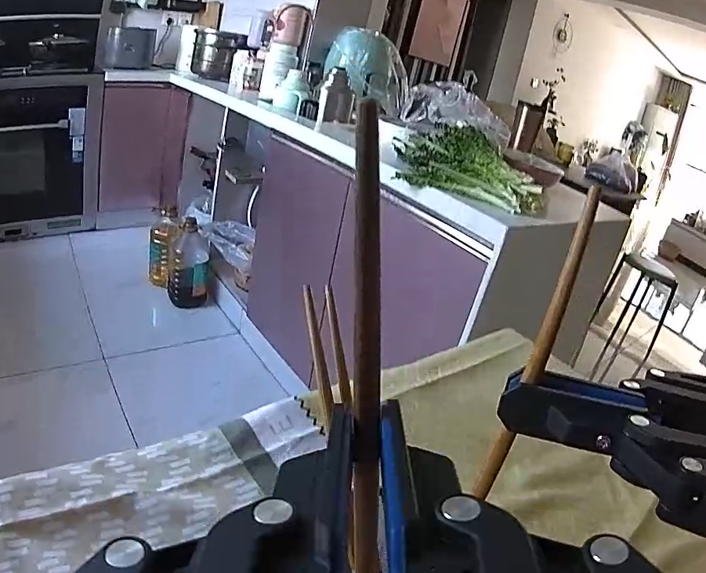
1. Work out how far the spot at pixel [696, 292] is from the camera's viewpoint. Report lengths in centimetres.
365.6 centimetres
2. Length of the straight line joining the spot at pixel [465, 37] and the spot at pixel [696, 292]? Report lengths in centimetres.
312.0 centimetres
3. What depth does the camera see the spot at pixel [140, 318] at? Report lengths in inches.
65.7 inches
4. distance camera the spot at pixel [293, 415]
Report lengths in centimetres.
38.7 centimetres
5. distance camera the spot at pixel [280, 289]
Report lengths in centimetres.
142.1 centimetres
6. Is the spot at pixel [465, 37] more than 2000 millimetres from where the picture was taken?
Yep
